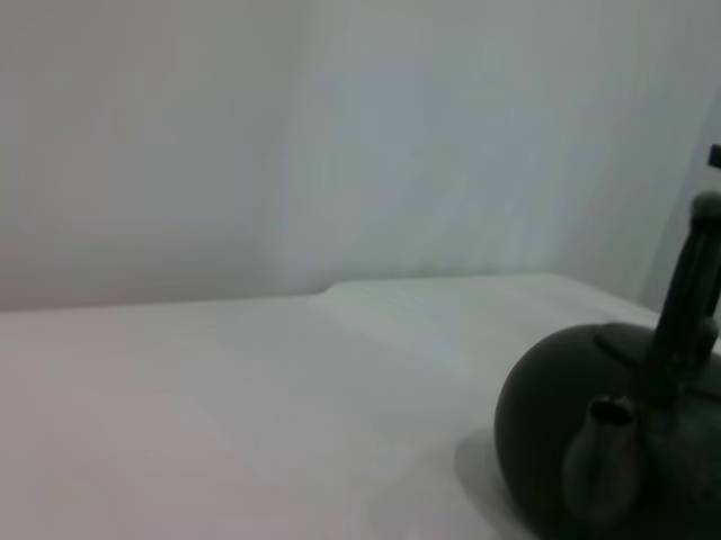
Report the depth value at the teapot located at 613,455.
A) 13.2 cm
B) 22.7 cm
C) 66.8 cm
D) 38.9 cm
B
Range to pixel 557,422?
A) 27.7 cm
B) 12.9 cm
A
I want to know how far pixel 626,267 is from the camera.
A) 96.1 cm
B) 198.7 cm
A
